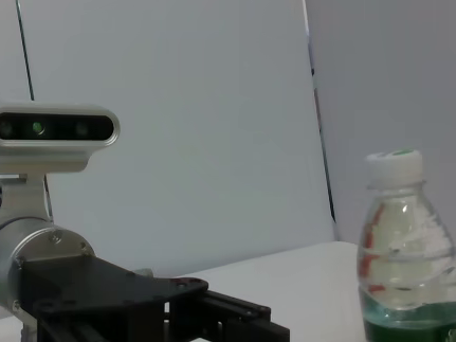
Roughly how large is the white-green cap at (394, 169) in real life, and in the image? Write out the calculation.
True span ≈ 3.0 cm
Endpoints: (369, 173), (422, 165)
Span in pixels = √((422 − 369)² + (173 − 165)²) = 54 px
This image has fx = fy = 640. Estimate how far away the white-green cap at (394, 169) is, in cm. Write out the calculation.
Distance = focal length × true span ÷ span in pixels = 640 × 3.0 ÷ 54 = 35.6 cm
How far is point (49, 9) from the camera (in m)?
0.83
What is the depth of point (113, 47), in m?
0.85
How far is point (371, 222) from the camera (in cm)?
37.6
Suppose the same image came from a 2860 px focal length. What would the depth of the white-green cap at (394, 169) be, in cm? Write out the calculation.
Distance = focal length × true span ÷ span in pixels = 2860 × 3.0 ÷ 54 = 158.9 cm
